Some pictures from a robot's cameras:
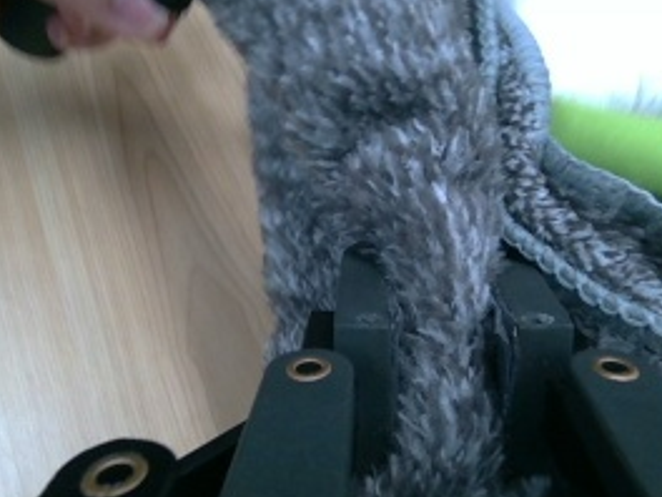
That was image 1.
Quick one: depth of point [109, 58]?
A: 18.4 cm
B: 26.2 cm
B
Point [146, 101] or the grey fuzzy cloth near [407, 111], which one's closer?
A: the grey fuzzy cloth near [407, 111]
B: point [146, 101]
A
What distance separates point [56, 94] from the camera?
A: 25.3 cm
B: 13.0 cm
A
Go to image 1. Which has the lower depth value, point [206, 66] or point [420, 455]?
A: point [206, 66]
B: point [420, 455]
B
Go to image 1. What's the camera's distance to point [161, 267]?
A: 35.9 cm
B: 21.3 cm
B
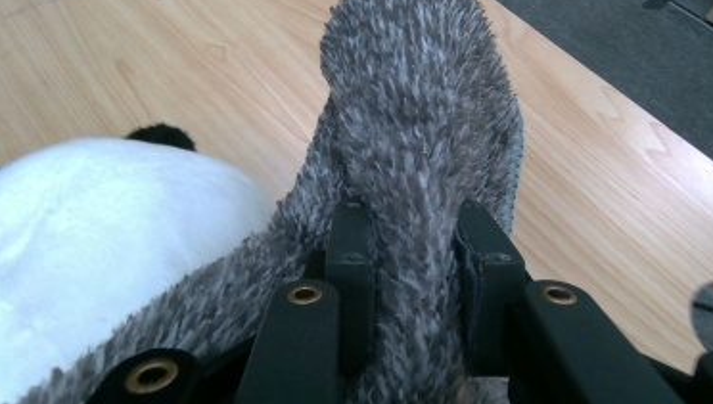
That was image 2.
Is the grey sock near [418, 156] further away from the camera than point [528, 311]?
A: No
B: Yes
B
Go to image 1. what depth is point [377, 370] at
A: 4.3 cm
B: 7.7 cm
B
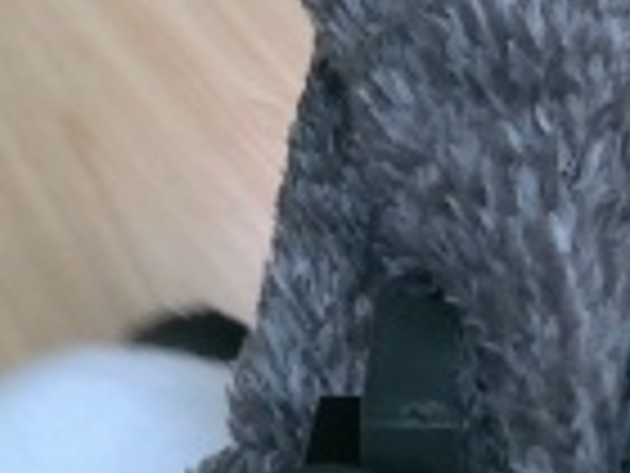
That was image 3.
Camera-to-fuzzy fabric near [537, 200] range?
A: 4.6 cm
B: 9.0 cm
B
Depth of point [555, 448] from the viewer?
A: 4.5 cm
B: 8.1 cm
B
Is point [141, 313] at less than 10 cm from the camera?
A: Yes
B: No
B
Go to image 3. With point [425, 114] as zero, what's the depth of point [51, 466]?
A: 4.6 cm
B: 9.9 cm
B
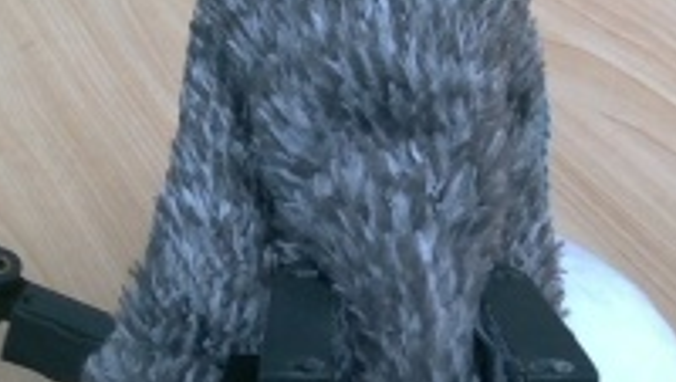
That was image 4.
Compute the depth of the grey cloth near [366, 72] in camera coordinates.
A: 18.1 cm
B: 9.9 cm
B
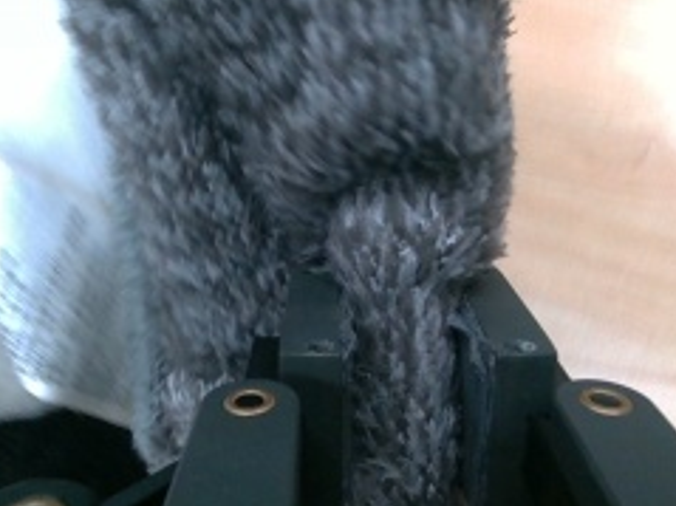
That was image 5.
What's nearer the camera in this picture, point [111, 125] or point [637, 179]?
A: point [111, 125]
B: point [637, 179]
A
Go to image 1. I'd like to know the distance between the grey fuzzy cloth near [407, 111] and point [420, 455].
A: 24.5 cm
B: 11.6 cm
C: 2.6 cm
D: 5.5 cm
D
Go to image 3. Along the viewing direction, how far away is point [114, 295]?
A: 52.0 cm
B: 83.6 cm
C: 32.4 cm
C
